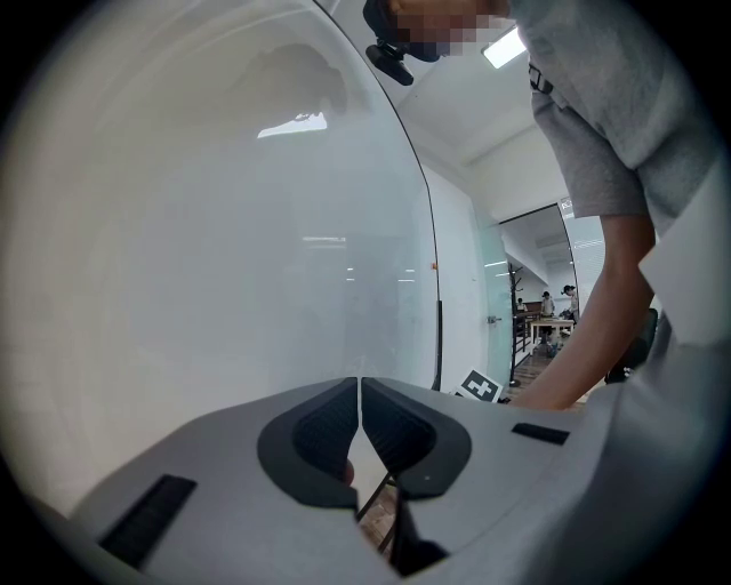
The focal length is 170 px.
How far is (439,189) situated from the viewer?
151.4 centimetres

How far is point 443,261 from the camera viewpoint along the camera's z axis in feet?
4.414

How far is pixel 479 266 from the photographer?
1624 mm

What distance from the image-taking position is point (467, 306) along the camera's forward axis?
1424 mm

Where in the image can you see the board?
(230, 230)

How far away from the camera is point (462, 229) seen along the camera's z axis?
1575 mm

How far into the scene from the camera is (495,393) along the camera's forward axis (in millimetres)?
219

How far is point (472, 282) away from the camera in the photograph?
59.79 inches
